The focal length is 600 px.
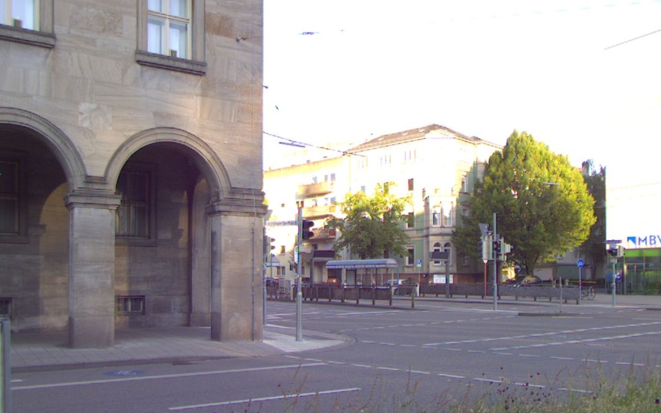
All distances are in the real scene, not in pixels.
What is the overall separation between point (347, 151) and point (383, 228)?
14.7m

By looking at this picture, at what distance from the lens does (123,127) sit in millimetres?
13987

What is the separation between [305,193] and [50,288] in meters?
62.4

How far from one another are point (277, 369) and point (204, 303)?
8291 millimetres

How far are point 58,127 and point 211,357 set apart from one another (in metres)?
5.97

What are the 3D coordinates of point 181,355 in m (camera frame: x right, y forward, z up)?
(-3.21, 12.46, -3.05)

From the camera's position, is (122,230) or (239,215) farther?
(122,230)

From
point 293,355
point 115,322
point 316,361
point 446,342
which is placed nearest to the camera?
point 316,361

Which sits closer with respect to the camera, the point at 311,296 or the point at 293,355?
the point at 293,355

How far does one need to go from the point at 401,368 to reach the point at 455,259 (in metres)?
57.3

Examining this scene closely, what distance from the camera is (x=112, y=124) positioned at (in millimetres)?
13839

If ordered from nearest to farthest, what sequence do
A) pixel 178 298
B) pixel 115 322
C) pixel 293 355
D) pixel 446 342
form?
pixel 293 355 < pixel 446 342 < pixel 115 322 < pixel 178 298

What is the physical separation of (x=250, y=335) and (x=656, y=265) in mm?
45606

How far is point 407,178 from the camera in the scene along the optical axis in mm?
70430

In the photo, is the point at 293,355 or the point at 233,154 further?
the point at 233,154

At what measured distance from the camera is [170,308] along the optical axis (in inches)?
695

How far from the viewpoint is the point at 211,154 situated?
15.2 meters

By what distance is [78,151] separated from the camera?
13.4 m

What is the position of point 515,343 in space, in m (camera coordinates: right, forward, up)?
(4.55, 15.04, -3.26)

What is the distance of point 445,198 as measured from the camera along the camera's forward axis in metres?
66.2

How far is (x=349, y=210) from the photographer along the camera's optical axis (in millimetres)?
63925

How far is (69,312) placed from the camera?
1298cm

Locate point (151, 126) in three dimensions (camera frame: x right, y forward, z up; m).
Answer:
(-4.32, 14.35, 1.83)
